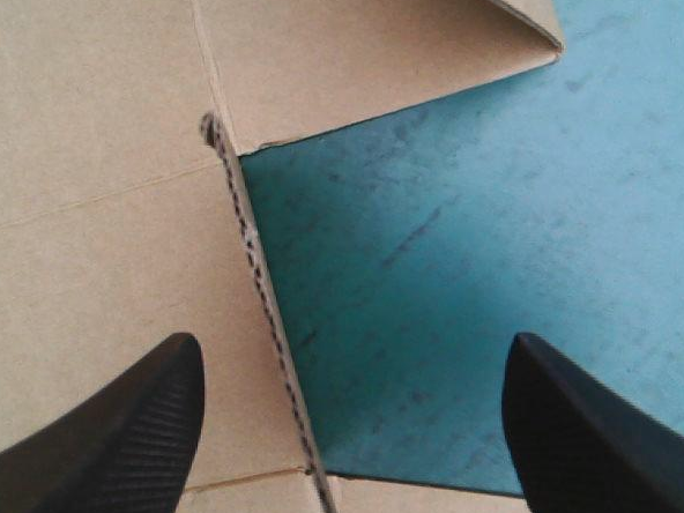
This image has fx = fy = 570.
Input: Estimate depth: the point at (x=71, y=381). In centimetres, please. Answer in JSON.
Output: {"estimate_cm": 19.5}
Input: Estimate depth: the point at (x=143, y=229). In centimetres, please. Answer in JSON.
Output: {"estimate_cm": 18.8}
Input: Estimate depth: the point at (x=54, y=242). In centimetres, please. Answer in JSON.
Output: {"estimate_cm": 19.3}
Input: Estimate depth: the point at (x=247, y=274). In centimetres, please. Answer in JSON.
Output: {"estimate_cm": 18.4}
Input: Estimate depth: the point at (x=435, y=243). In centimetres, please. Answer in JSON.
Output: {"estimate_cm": 17.4}
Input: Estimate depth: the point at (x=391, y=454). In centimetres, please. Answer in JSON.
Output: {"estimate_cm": 18.0}
